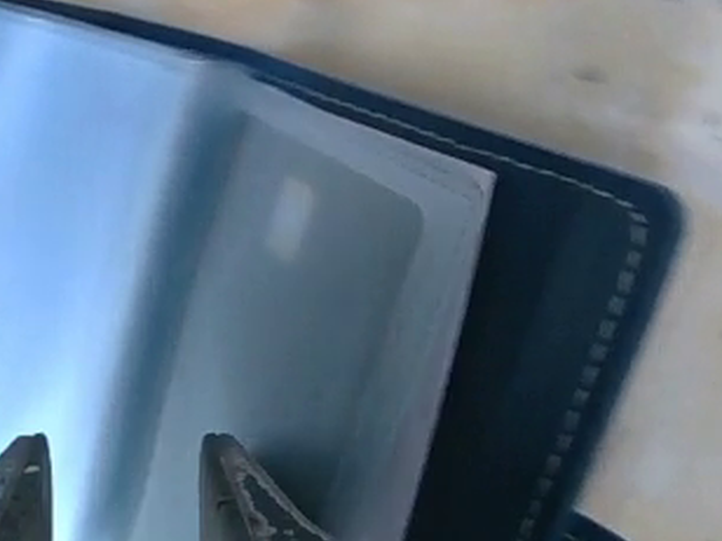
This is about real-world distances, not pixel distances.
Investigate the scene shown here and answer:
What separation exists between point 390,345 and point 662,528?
53mm

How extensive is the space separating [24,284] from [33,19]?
45 mm

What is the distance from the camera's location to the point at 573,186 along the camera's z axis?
5.78 inches

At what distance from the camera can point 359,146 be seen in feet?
0.476

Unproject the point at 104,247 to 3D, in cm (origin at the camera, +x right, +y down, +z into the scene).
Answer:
(-4.3, -0.4, 16.7)

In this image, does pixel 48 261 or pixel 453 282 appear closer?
pixel 453 282

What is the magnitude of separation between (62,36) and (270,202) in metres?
0.045

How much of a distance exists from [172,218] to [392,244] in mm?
45

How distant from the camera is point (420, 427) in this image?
13.7 centimetres

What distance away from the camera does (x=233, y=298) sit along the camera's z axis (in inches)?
6.35

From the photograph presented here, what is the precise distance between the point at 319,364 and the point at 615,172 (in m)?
0.048

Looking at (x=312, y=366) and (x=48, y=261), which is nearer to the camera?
(x=312, y=366)

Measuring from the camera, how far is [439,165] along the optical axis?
13.6 centimetres

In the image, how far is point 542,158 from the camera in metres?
0.149

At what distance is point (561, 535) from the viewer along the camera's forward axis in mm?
154

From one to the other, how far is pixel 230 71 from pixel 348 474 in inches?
2.63

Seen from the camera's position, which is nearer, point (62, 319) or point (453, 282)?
point (453, 282)

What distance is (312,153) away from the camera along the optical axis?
152 mm

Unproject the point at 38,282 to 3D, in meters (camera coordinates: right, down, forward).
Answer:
(-0.056, 0.002, 0.170)

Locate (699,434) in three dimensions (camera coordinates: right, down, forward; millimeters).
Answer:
(47, 23, 155)

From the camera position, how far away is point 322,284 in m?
0.147
